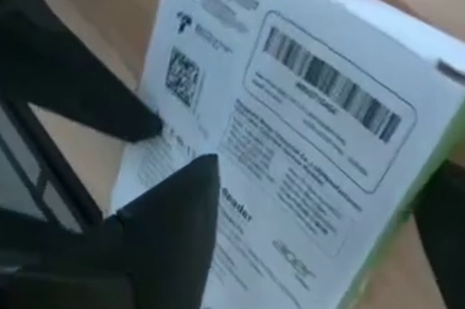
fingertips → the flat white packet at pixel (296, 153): 1.1 cm.
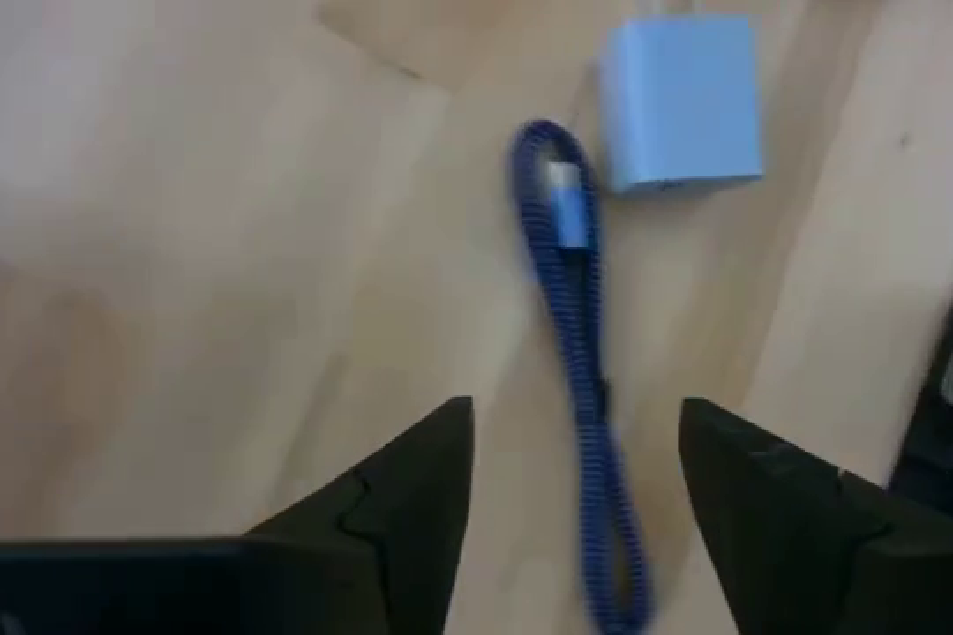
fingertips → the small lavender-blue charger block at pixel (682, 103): 9.7 cm.
